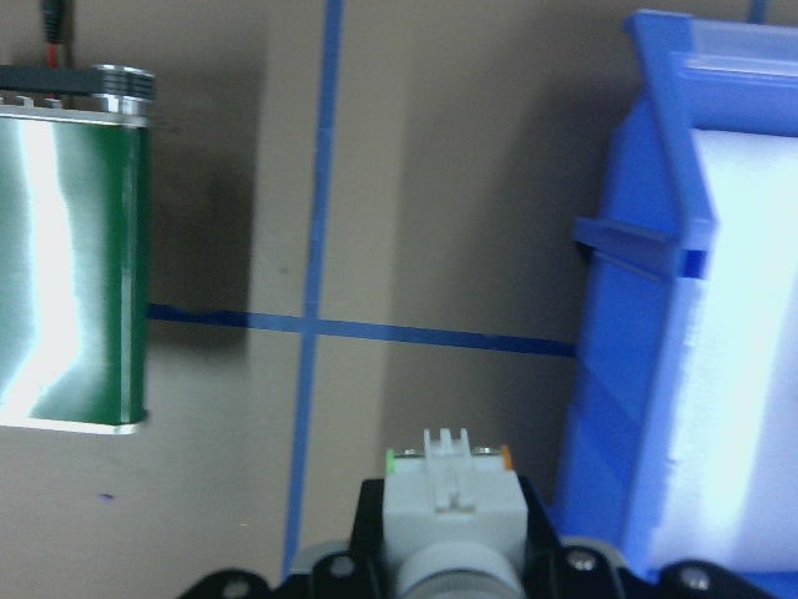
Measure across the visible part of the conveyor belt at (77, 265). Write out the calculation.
Physical span ≈ 17.9 cm
Endpoints: (77, 69), (77, 431)
Span in the image = 431 − 69 = 362 px
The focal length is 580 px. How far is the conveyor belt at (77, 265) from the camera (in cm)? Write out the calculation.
Distance from the camera = focal length × physical span / span in the image = 580 × 17.9 / 362 = 28.7 cm
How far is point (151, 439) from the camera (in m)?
0.378
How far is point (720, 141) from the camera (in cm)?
33.7
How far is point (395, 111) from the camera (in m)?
0.336
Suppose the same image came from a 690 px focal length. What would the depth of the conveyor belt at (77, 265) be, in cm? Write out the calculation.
Distance from the camera = focal length × physical span / span in the image = 690 × 17.9 / 362 = 34.1 cm
